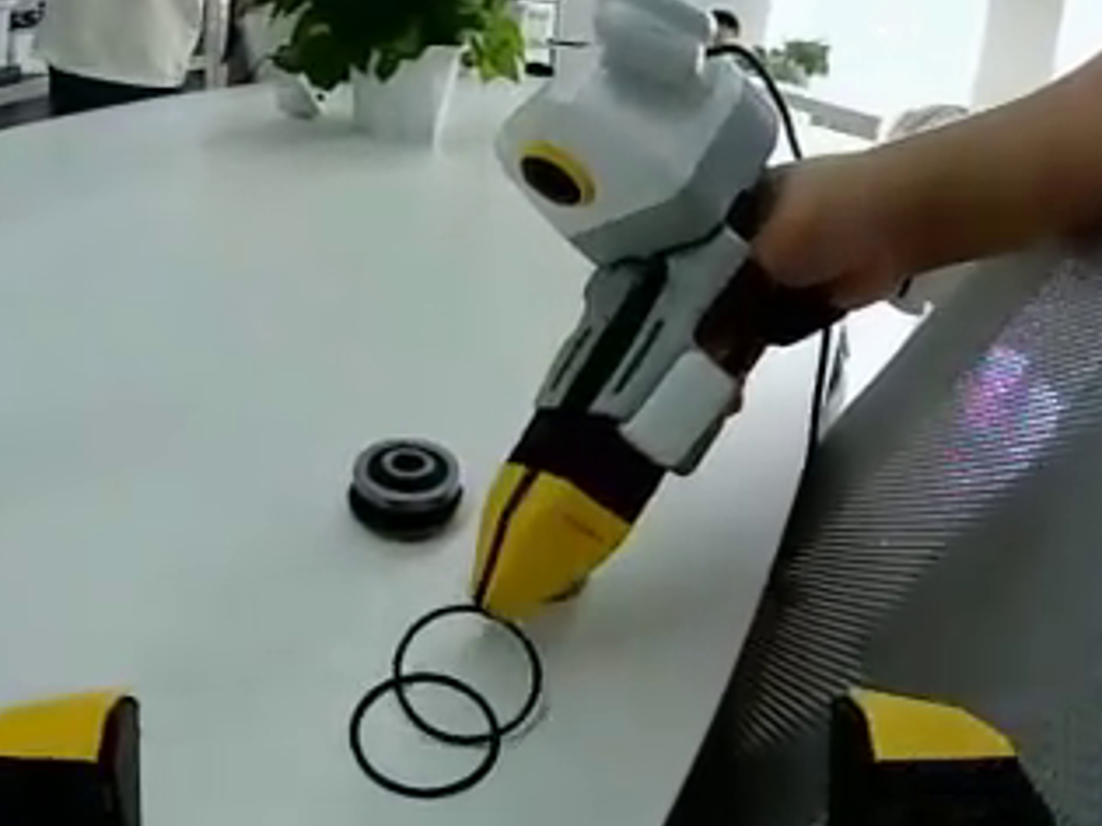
The wheel has a width of 44 millimetres.
Comparing the wheel with the potted plant, the object at greater depth is the potted plant.
